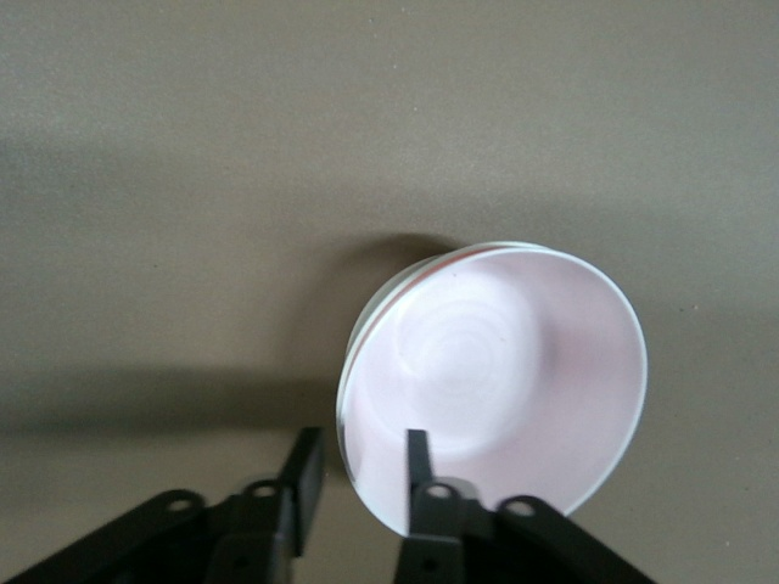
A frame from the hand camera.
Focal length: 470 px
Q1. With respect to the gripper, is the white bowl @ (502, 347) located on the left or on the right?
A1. right

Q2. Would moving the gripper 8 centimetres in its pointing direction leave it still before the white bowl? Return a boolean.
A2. false

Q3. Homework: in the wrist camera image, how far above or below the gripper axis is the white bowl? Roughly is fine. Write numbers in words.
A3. up: four centimetres

